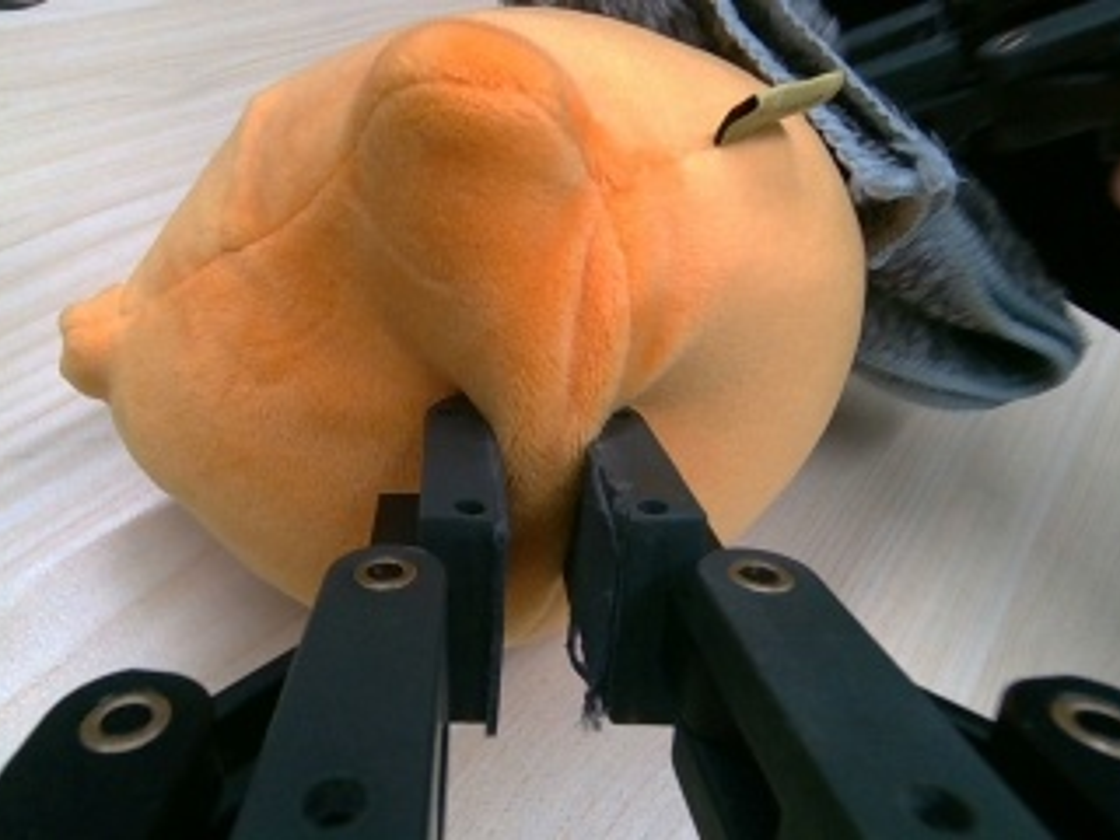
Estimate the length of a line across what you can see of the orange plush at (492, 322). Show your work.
Real size ≈ 10.4 cm
Edges: (267, 578), (721, 64)
Size in pixels = √((721 - 267)² + (578 - 64)²) = 686 px
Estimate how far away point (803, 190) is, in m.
0.10
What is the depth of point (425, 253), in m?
0.09
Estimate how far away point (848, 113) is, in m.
0.15
